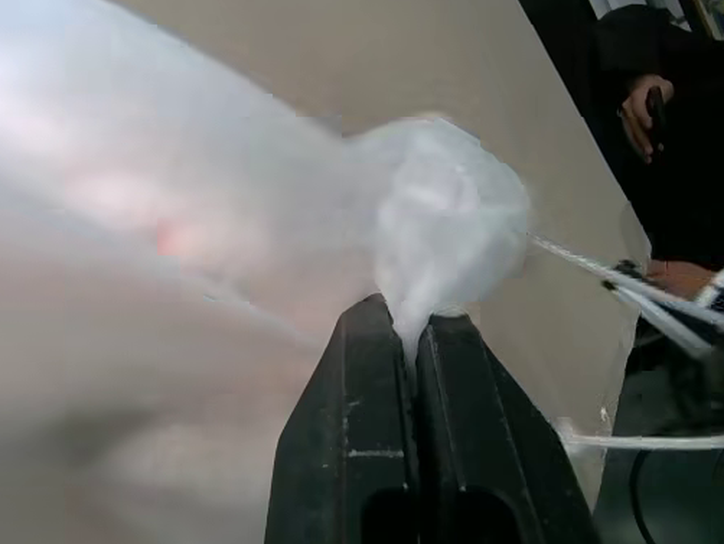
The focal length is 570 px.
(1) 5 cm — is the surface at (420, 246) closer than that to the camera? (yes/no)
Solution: No
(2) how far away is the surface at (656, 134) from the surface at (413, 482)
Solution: 1012 mm
